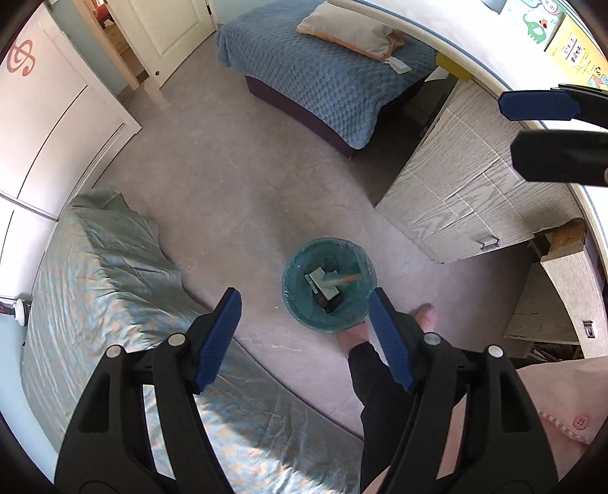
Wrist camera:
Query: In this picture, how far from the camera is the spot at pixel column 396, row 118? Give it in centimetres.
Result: 96.4
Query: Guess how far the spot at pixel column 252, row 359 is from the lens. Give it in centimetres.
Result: 70.9
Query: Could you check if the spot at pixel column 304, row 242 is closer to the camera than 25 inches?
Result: No
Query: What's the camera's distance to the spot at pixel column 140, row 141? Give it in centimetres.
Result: 100.6
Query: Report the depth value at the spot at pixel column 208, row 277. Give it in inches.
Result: 32.5
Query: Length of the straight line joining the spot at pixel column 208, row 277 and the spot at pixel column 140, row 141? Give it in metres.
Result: 0.925
